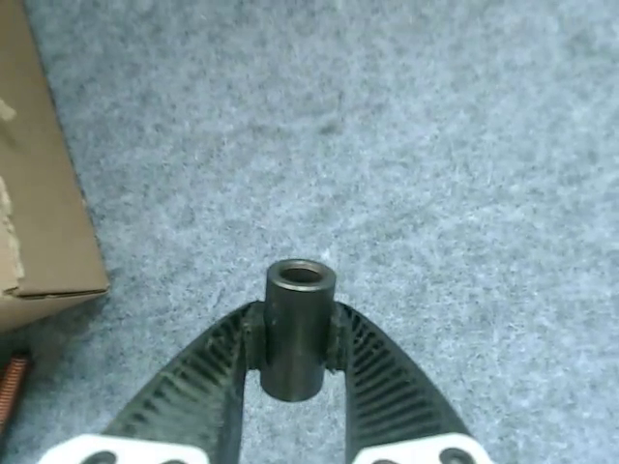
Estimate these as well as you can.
Prompt: From this vantage point, how far off is the open brown cardboard box located at [39, 193]?
Response: Approximately 0.157 meters.

Prompt: What's the distance to point [59, 435] from the camera position?
Response: Approximately 0.182 meters.

Prompt: What is the depth value of point [28, 383]?
Response: Approximately 0.185 meters.

Prompt: Tell me how far it is between the open brown cardboard box located at [39, 193] and point [555, 203].
Response: Approximately 0.191 meters.

Prompt: Estimate how far from the lens point [425, 403] is.
Response: Approximately 0.087 meters.

Prompt: How much distance separates the camera from point [555, 203]?
Response: Approximately 0.167 meters.

Prompt: Give me the depth of point [192, 258].
Response: Approximately 0.182 meters.

